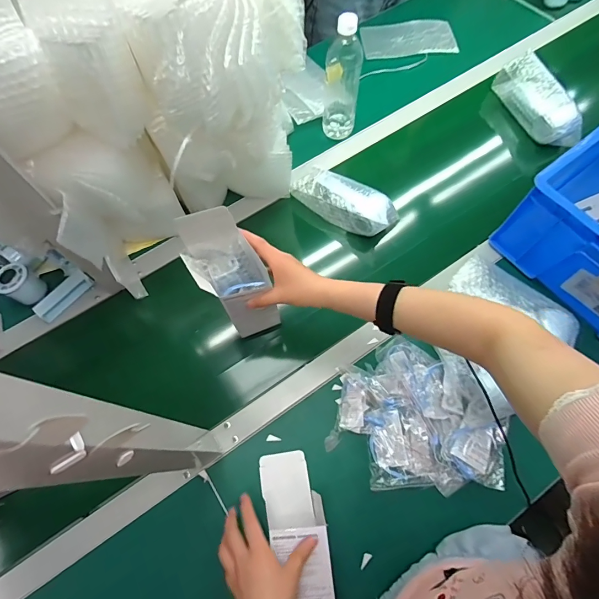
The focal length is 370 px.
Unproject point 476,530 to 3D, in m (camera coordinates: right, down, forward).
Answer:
(0.236, 0.309, 0.496)

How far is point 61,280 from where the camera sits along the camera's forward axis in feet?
2.161

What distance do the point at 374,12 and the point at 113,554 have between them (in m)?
1.274

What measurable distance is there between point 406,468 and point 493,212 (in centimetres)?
62.1

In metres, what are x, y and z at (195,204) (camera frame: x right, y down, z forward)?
(-0.197, -0.178, 0.685)

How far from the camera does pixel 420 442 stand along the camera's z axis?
0.535 meters

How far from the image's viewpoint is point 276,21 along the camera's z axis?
1.432 feet

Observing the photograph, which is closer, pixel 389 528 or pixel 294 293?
pixel 294 293

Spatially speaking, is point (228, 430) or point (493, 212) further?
point (493, 212)

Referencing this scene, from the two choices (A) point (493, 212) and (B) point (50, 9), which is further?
(A) point (493, 212)

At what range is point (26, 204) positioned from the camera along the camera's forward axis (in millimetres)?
426

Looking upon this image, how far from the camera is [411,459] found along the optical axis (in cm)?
53.1

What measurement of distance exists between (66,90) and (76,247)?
18.5cm

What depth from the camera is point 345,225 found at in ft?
2.297

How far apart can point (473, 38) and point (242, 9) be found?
0.845m

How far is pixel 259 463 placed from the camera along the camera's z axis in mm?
543

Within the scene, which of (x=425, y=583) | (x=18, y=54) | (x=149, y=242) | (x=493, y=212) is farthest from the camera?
(x=493, y=212)

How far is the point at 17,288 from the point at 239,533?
1.703 ft

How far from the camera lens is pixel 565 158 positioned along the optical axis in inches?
21.53

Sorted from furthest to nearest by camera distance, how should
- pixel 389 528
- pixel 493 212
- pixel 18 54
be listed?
pixel 493 212
pixel 389 528
pixel 18 54

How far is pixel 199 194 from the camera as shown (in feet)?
2.185

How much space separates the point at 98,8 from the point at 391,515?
719mm

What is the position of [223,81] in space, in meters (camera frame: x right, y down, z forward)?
(-0.084, -0.239, 0.401)
